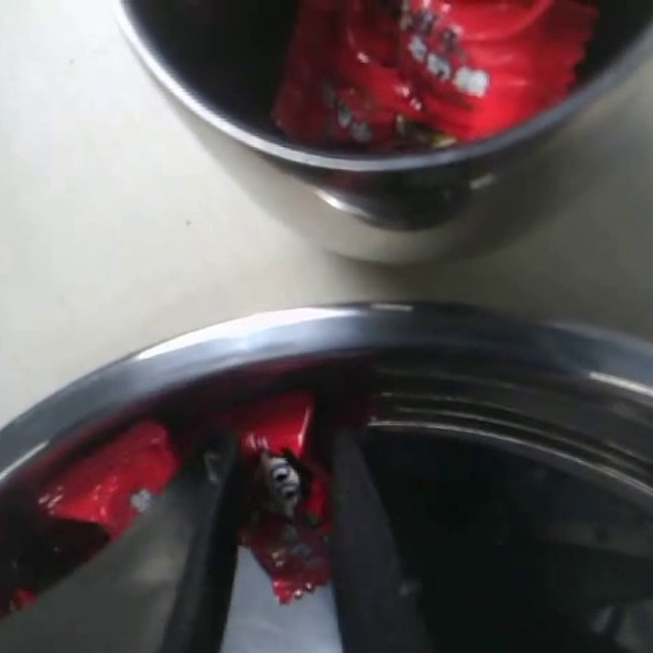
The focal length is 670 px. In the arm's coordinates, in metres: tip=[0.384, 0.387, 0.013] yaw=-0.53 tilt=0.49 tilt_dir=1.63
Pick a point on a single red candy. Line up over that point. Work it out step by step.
Single red candy: pixel (284, 492)
Spot straight below the gripper: (289, 478)
Offset right in the image: about 0.001 m
Offset up in the image: about 0.000 m
Image right, in the arm's axes = (cos(yaw), sin(yaw)) = (cos(-0.53), sin(-0.53)) = (0.863, -0.506)
Image up, in the arm's axes = (-sin(yaw), cos(yaw)) = (0.506, 0.863)
Move = offset right * image right + offset up * image up = 0.001 * (0.863, -0.506) + 0.000 * (0.506, 0.863) = (0.001, -0.001) m
Target = tip + move = (0.384, 0.387) + (0.001, -0.001) = (0.385, 0.386) m
Length of the move = sqrt(0.001^2 + (-0.001)^2) = 0.001 m
Already lined up (within 0.02 m)? 0.001 < 0.02, so yes
